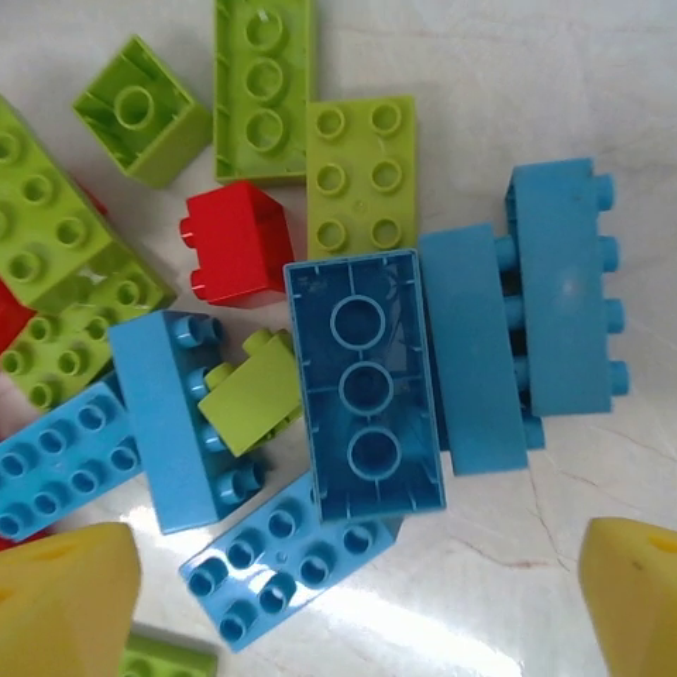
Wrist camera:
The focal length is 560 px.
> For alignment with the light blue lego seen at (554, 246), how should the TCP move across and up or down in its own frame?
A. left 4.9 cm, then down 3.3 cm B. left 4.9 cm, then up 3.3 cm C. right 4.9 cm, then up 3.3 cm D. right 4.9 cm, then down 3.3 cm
C. right 4.9 cm, then up 3.3 cm
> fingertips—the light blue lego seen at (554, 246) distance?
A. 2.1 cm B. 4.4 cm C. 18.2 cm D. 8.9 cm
D. 8.9 cm
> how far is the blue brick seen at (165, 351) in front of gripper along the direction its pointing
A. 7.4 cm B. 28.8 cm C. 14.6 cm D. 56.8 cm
A. 7.4 cm
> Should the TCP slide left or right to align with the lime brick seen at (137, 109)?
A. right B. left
B. left
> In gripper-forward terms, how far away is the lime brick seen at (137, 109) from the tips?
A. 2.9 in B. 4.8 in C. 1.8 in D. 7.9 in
B. 4.8 in
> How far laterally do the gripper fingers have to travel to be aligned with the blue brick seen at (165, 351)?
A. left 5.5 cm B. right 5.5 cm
A. left 5.5 cm
